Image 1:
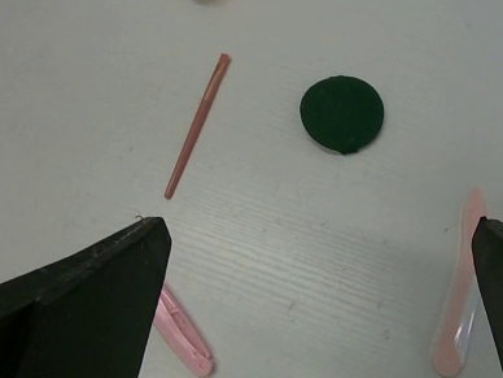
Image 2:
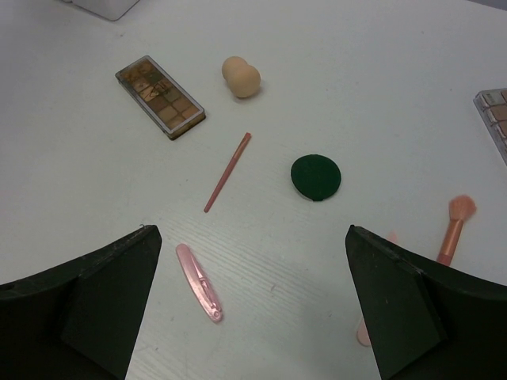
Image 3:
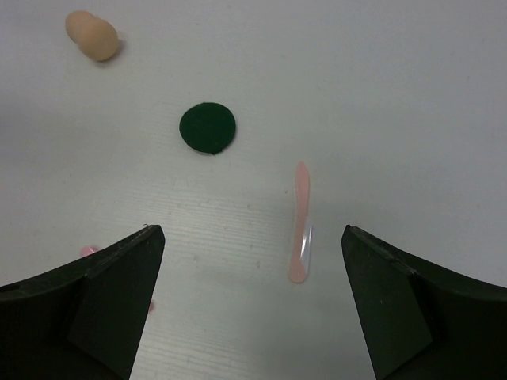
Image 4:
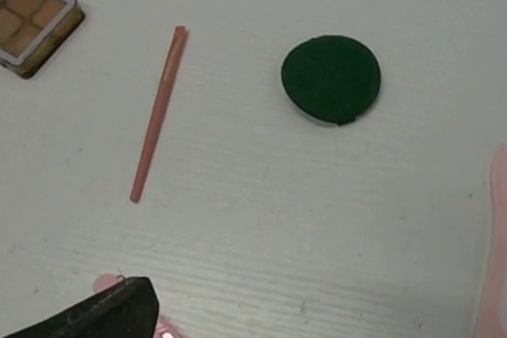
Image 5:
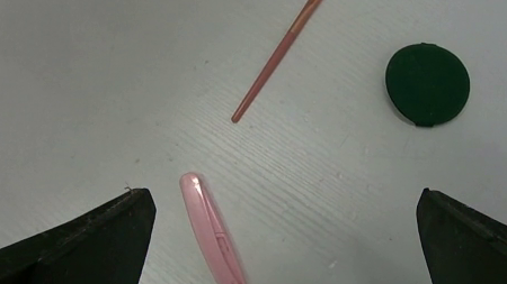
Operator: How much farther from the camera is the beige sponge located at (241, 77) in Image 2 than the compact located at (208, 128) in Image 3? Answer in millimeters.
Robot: 63
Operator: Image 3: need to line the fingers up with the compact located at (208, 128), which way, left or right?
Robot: left
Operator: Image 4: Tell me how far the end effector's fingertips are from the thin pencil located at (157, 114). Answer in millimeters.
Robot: 199
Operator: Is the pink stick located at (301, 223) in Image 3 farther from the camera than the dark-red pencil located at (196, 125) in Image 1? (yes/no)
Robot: No.
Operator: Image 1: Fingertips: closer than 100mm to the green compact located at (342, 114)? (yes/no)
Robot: No.
